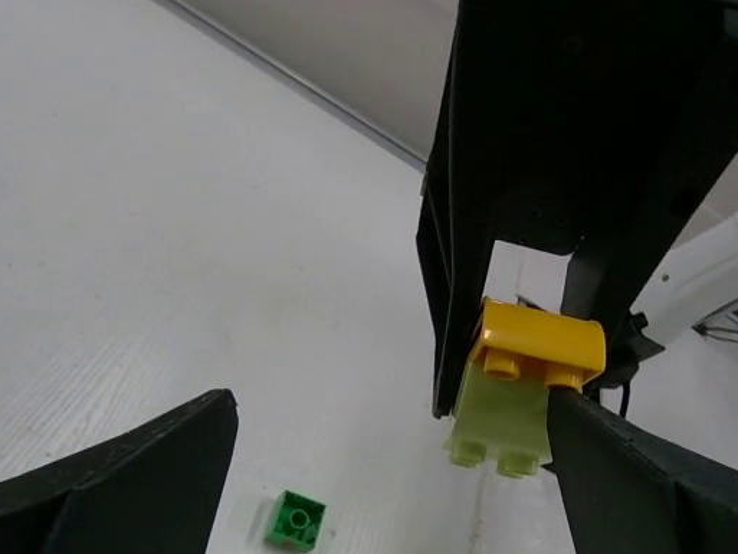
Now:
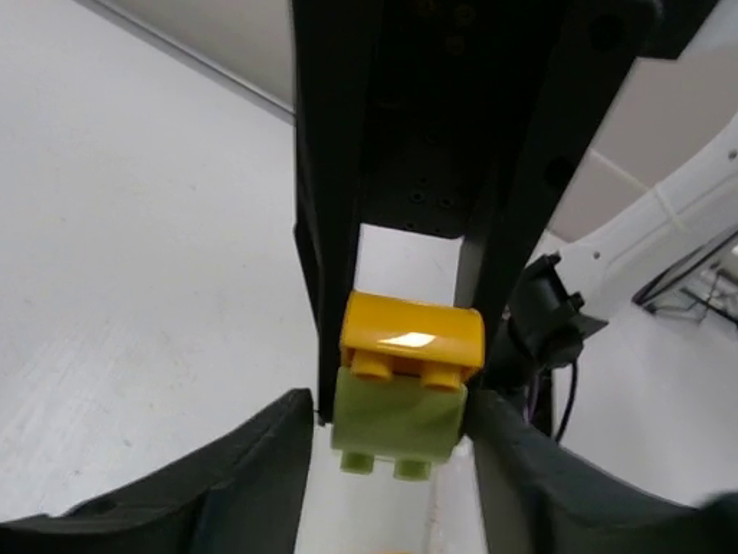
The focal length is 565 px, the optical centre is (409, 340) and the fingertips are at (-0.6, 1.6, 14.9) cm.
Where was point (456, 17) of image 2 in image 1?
[600, 58]
